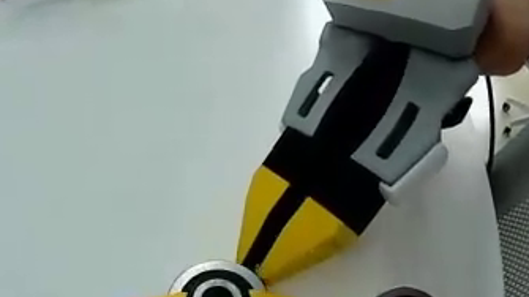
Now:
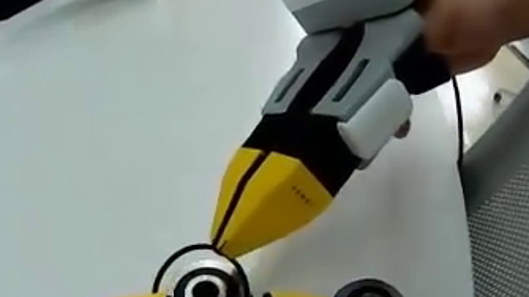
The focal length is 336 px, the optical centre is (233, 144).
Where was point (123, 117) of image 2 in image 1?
[132, 98]
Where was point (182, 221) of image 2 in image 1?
[193, 215]
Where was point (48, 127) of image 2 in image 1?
[49, 104]
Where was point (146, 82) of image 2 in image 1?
[157, 63]
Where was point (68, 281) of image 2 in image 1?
[60, 277]
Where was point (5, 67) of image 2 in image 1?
[10, 42]
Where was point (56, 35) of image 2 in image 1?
[64, 13]
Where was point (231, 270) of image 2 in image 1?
[249, 276]
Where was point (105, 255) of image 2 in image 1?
[103, 248]
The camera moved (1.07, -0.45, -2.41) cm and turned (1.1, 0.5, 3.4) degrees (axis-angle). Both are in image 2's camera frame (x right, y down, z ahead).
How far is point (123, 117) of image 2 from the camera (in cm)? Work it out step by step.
In image 1: (132, 98)
Lens distortion: small
With the camera's turn undone = (132, 98) rotated by (-1.1, -0.5, -3.4) degrees = (127, 111)
Shift in y = 111 - 117 = -6 px, too small to triangulate
Depth by eye ≈ 30.3 cm
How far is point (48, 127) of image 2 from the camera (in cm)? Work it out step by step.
In image 1: (49, 104)
Lens distortion: too large to triangulate
Depth by eye ≈ 30.1 cm
